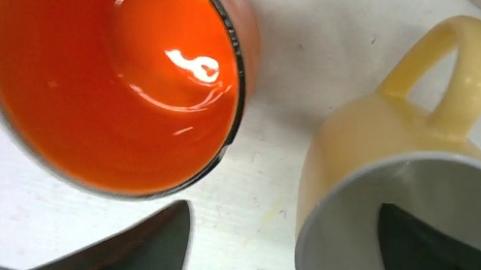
Which direction, left or right from the camera's perspective, does the orange mug at pixel 122,42 travel if someone pushes it directly away from the handle at pixel 471,88?
A) right B) left
Answer:
B
Told to pick the object farther right in the photo, which should the robot choose: the handle at pixel 471,88 or the orange mug at pixel 122,42?
A) the orange mug B) the handle
Answer:
B
With image rows numbered from the top starting at zero, is the row number of the orange mug at pixel 122,42 smaller than that of the handle at pixel 471,88?
A) yes B) no
Answer:
A
If a gradient fades the image to black at its top edge, which of the orange mug at pixel 122,42 or the handle at pixel 471,88 would be dimmed more?
A) the handle B) the orange mug
Answer:
B
